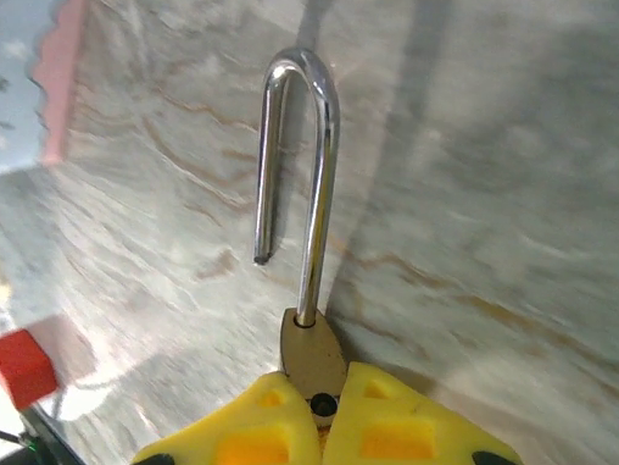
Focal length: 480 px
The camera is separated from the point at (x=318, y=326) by 10.4 cm.
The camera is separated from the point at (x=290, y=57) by 8.3 cm.
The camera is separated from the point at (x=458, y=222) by 7.7 cm.
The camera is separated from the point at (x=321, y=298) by 10.8 cm.
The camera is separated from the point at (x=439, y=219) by 7.9 cm.
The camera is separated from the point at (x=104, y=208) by 18.7 cm.
